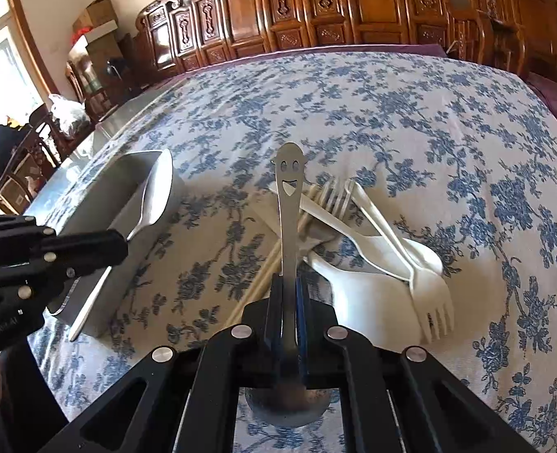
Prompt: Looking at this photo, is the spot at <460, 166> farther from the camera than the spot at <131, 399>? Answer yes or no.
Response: yes

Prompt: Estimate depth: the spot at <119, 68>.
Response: Its depth is about 1322 mm.

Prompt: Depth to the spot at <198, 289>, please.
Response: 193 mm.

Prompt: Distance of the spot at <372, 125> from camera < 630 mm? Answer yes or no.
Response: yes

